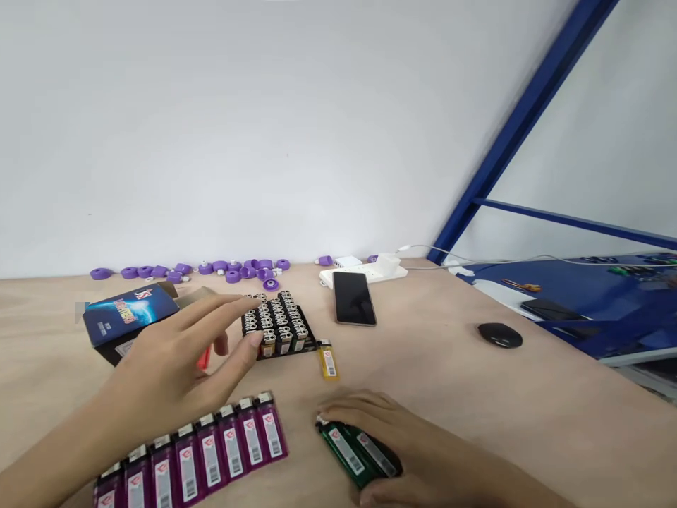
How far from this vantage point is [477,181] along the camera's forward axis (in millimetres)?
645

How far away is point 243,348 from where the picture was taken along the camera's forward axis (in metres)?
0.148

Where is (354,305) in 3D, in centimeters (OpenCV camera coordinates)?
(3.0, 14.0, 47.6)

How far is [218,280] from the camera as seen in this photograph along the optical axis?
50.1cm

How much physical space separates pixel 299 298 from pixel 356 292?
12.6 cm

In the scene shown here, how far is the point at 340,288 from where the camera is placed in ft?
1.660

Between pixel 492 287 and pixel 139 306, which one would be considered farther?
pixel 492 287

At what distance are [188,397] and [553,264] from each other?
1217 mm

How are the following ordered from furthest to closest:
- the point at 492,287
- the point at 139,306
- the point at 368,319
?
the point at 492,287, the point at 368,319, the point at 139,306

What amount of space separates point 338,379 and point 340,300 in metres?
0.187

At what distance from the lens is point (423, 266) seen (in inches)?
29.39

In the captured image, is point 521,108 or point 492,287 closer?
point 521,108

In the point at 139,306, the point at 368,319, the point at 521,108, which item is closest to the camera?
the point at 139,306

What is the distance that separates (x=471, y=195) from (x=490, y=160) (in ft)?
0.342

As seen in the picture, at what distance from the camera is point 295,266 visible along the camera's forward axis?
0.620m

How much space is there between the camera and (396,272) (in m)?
0.613

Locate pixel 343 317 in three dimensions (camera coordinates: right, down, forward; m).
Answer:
(0.006, 0.167, 0.452)

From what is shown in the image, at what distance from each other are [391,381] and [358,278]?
0.260 m

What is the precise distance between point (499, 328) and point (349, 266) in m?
0.320

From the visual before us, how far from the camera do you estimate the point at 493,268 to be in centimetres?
92.9

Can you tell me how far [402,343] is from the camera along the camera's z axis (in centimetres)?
42.7

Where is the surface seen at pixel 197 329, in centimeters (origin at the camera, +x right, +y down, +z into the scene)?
(-8.8, 6.4, 12.2)
